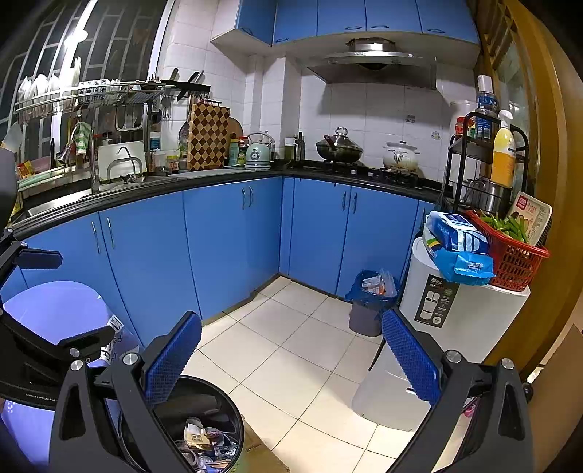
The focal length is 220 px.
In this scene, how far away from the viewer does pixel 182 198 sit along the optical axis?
825mm

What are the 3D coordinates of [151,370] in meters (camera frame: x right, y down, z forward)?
(-0.053, 0.047, 0.063)

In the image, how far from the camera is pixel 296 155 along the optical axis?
168.4cm

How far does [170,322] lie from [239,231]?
59.1 centimetres

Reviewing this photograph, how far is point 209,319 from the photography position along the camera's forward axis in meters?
1.169

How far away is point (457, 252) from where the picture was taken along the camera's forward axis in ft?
1.144

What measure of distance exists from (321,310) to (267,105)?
62.94 inches

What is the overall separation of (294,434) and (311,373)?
0.323 metres

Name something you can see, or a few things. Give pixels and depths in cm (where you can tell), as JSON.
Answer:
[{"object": "white appliance", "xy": [463, 316], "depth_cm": 38.0}, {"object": "blue liner", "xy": [366, 296], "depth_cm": 103.1}, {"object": "red basket", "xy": [517, 262]}, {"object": "blue cabinets", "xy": [226, 239], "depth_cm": 109.9}, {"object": "countertop", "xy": [218, 174], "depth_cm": 95.2}]

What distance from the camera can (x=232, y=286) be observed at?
1.223 metres

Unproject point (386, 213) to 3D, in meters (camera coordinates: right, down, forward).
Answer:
(0.492, -0.175, 1.080)

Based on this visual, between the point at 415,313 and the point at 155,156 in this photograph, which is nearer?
the point at 415,313

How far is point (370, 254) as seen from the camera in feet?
3.945

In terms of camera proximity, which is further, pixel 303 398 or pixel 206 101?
pixel 206 101

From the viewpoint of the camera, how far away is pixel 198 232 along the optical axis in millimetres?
942

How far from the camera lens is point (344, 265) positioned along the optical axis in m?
1.319

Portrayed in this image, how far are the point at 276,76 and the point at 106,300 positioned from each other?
1.854 metres

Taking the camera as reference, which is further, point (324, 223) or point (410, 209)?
point (324, 223)
